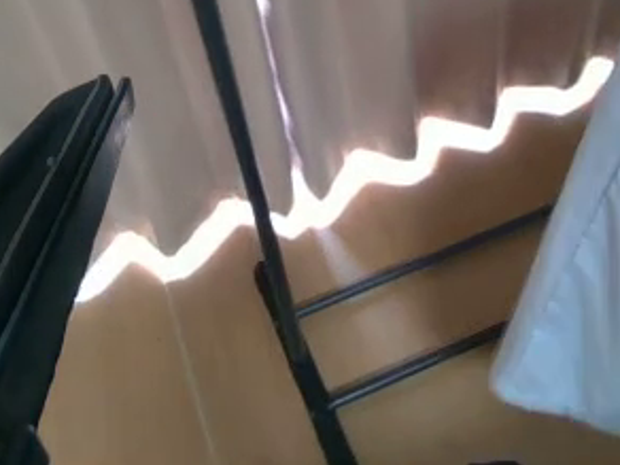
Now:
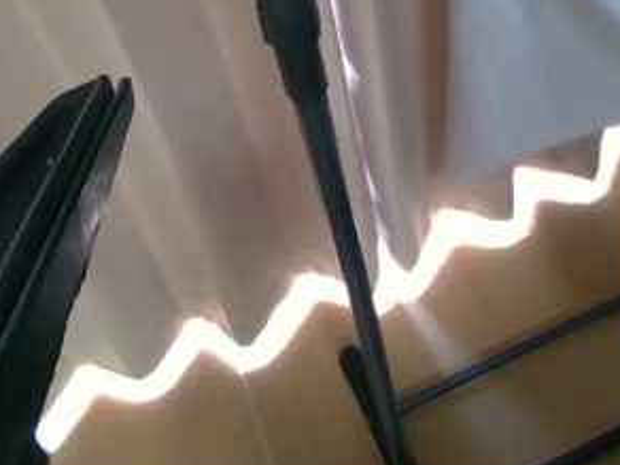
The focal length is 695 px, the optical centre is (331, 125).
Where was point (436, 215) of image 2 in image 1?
[349, 154]
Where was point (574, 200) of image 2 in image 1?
[474, 148]
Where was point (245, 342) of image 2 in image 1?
[169, 253]
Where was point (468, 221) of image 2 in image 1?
[378, 160]
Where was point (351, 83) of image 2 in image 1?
[262, 9]
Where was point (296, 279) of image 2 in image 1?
[220, 202]
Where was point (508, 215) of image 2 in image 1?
[412, 157]
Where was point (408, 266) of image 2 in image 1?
[320, 196]
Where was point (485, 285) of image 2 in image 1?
[389, 216]
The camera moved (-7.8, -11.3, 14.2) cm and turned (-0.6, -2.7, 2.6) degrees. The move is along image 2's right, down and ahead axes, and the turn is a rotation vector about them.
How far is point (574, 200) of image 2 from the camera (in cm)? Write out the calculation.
Match in image 1: (474, 148)
Lens distortion: small
Without the rotation = (474, 148) rotated by (0.6, 2.7, -2.6) degrees = (509, 134)
Parallax in y = 134 - 200 = -66 px
Pixels from centre = 134 - 125 = 9 px
Depth = (focal length * move down - pixels from centre * move ahead) / parallax = (695 * (-11.3) - 9 * 14.2) / (-66) = (-7853.5 - 127.8) / (-66) = -7981.3 / (-66) = 120.9 cm
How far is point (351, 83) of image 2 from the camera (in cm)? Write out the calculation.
Match in image 1: (262, 9)
Lens distortion: small
Without the rotation = (262, 9) rotated by (0.6, 2.7, -2.6) degrees = (290, 4)
Parallax in y = 4 - 83 = -79 px
Pixels from centre = 4 - 125 = -121 px
Depth = (focal length * move down - pixels from centre * move ahead) / parallax = (695 * (-11.3) - (-121) * 14.2) / (-79) = (-7853.5 - (-1718.2)) / (-79) = -6135.3 / (-79) = 77.7 cm
